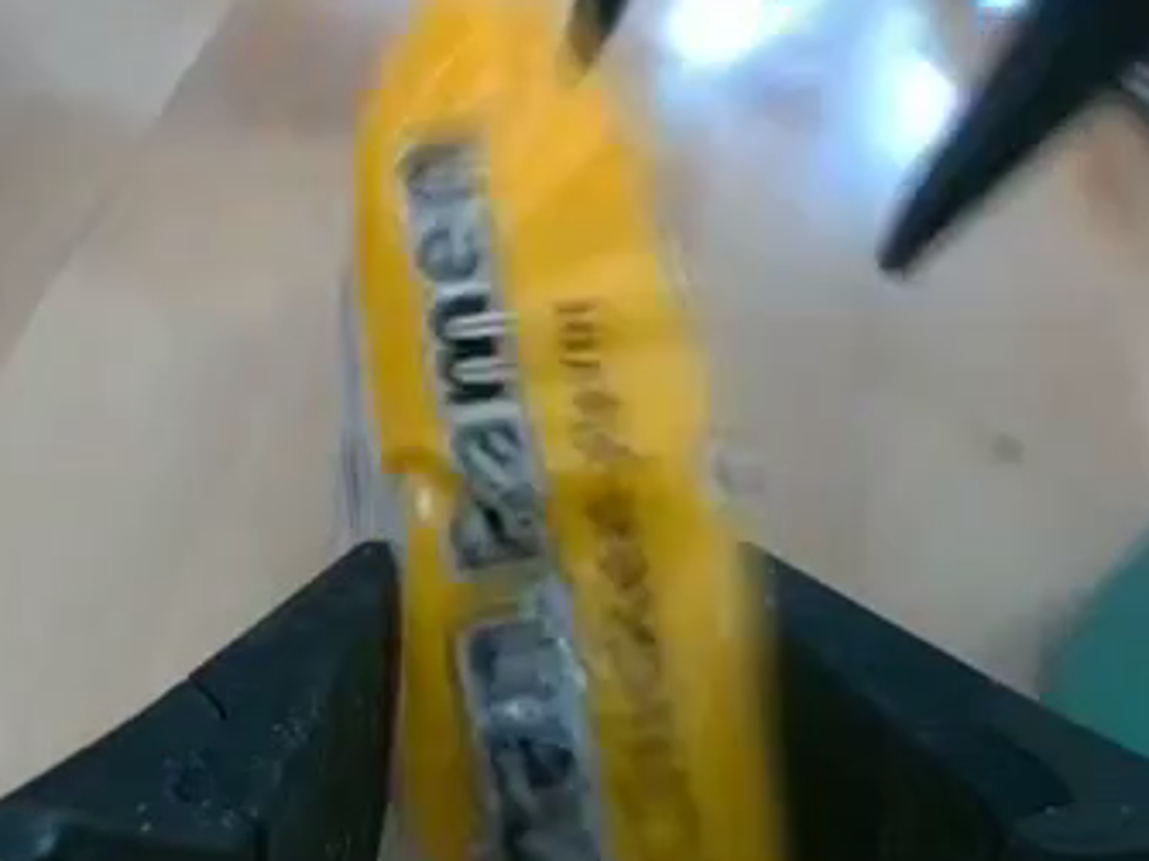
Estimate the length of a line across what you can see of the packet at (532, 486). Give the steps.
True span ≈ 2.9 cm
Edge pixels: (391, 500), (708, 470)
Span in the image = √((708 - 391)² + (500 - 470)²) = 318 px
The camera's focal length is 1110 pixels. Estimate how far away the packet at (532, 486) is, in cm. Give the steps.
Depth = focal length · true span / span in the image = 1110 · 2.9 / 318 = 10.1 cm
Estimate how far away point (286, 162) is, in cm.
27.1
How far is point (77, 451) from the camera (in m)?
0.208
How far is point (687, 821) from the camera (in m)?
0.085
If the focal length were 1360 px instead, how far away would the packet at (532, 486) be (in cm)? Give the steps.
Depth = focal length · true span / span in the image = 1360 · 2.9 / 318 = 12.4 cm
